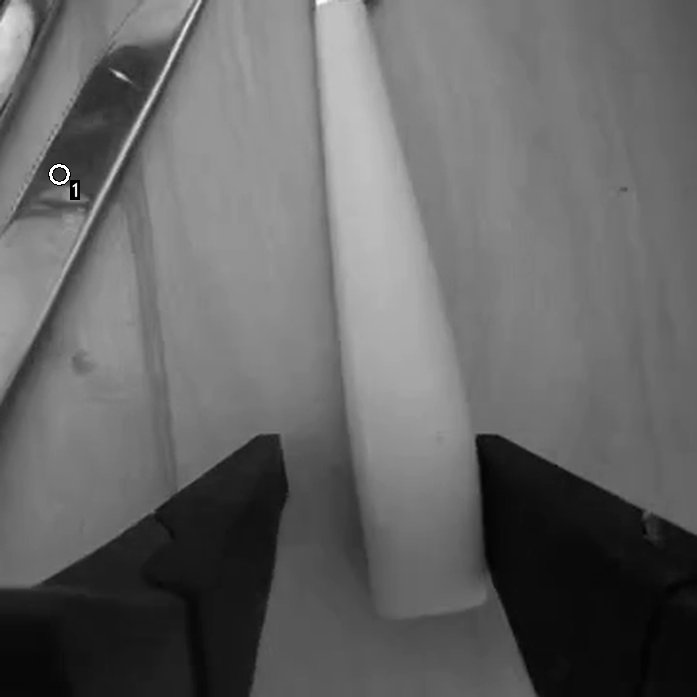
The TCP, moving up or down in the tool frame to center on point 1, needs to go 5 cm up.
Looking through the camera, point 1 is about 10 cm away.
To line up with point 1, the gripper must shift left.
